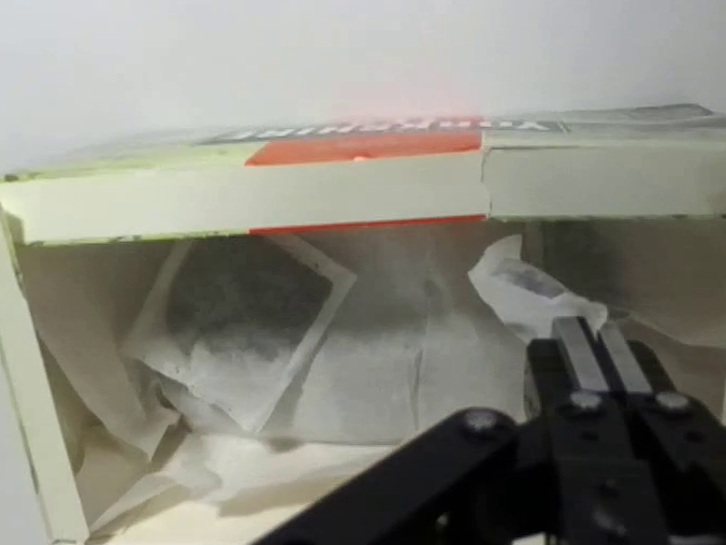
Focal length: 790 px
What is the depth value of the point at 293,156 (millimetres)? 236 millimetres
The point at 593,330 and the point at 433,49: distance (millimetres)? 199 millimetres
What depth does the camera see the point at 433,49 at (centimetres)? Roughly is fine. 33 centimetres
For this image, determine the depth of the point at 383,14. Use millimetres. 324 millimetres
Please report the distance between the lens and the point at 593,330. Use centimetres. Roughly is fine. 16 centimetres
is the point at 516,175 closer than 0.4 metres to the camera yes
